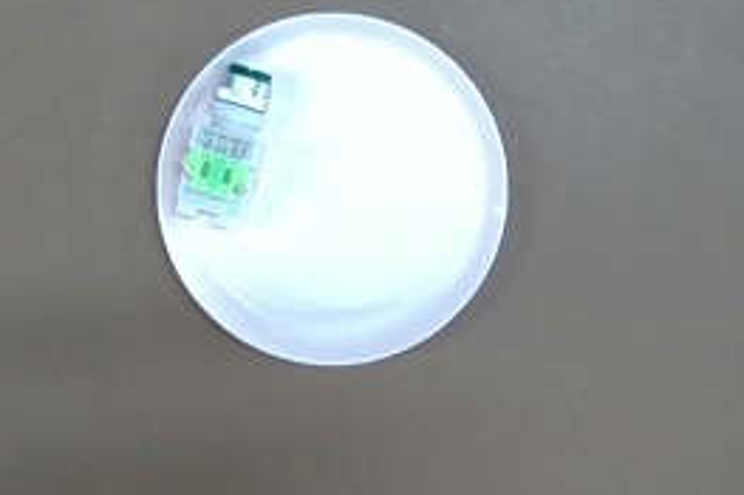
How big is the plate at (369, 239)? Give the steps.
Actual span ≈ 18.5 cm
Edges: (157, 189), (507, 189)
Apparent span = 507 - 157 = 350 px
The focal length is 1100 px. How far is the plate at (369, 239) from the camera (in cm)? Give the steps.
Distance = focal length × actual span / apparent span = 1100 × 18.5 / 350 = 58.1 cm
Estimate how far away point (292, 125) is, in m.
0.59
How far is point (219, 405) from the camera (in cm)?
60.9
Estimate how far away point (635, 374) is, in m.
0.60
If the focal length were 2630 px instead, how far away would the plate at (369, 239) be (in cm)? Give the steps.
Distance = focal length × actual span / apparent span = 2630 × 18.5 / 350 = 139.0 cm
